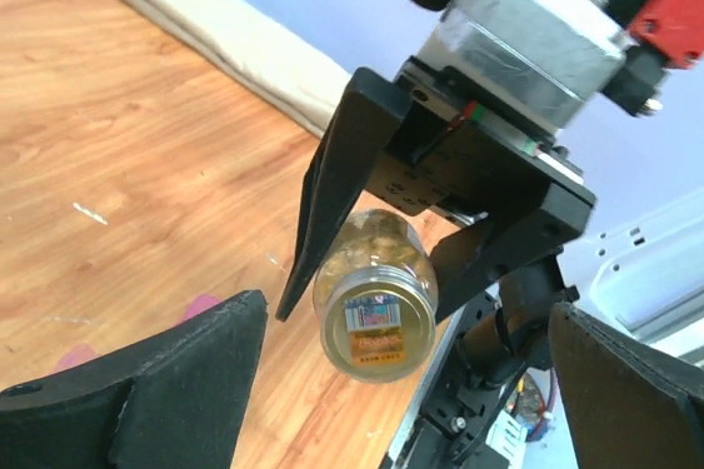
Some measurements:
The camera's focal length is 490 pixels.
Where along the depth axis is the jar @ (377, 294), counting from the camera? Answer in a sentence. Answer: The distance between the lens and the jar @ (377, 294) is 164mm.
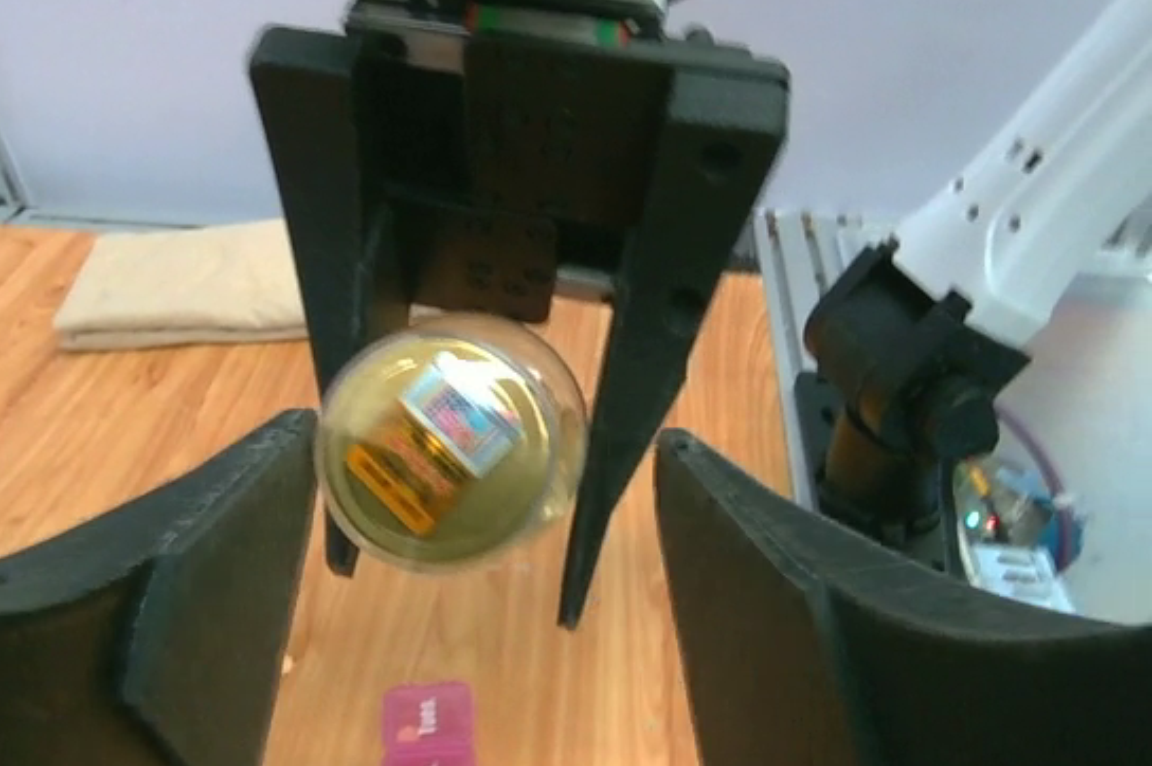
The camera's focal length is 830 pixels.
Where along the depth axis is the jar @ (454, 426), counting from the camera? Answer in a sentence. Answer: The distance between the lens and the jar @ (454, 426) is 134mm.
